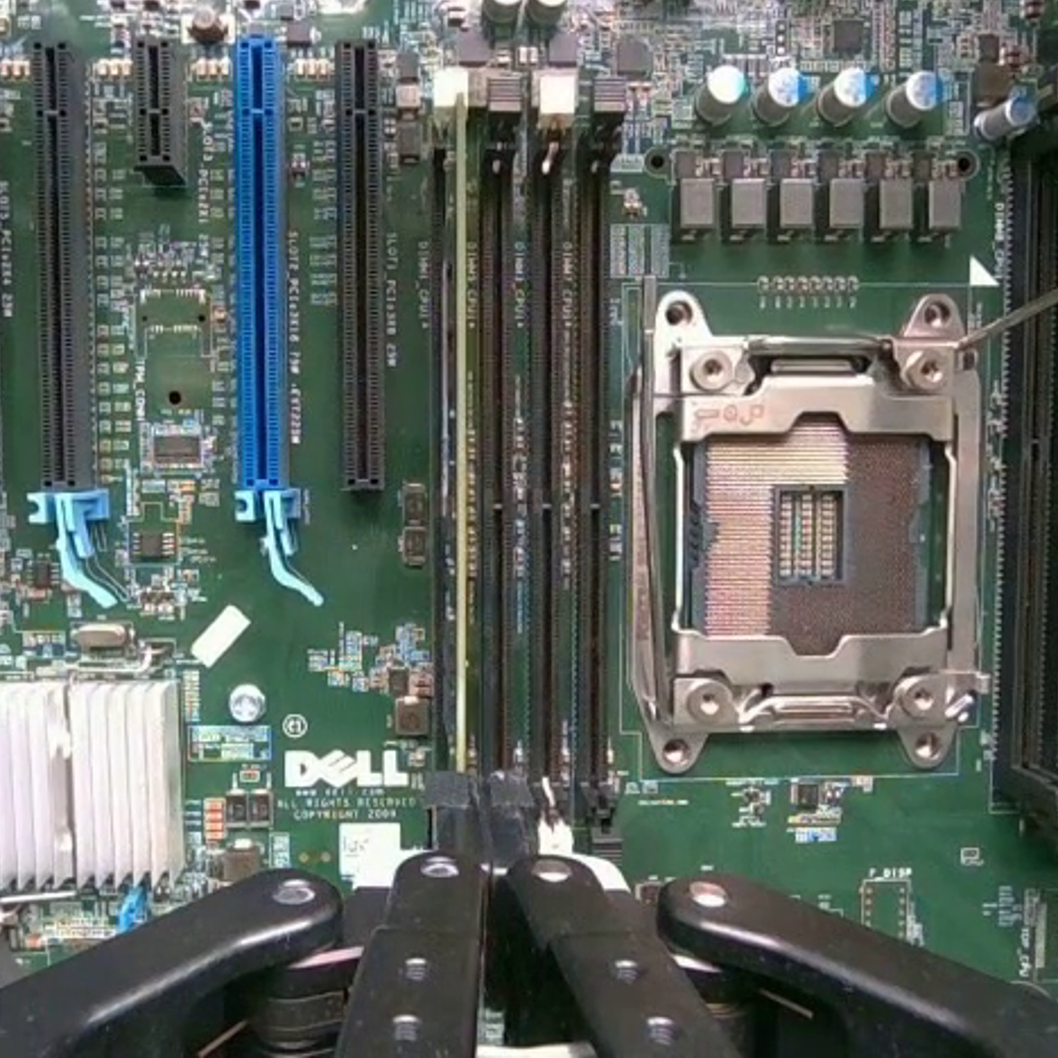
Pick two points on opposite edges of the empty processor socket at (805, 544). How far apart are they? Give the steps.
True span ≈ 8.4 cm
Edge pixels: (804, 336), (807, 727)
Apparent span = √((807 - 804)² + (727 - 336)²) = 391 px
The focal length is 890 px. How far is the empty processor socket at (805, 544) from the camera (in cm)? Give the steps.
Depth = focal length × true span / apparent span = 890 × 8.4 / 391 = 19.1 cm
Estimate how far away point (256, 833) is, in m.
0.195
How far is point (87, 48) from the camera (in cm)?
18.6
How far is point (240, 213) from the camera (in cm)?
18.0
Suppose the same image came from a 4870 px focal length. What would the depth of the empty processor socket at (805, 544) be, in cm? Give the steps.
Depth = focal length × true span / apparent span = 4870 × 8.4 / 391 = 104.6 cm
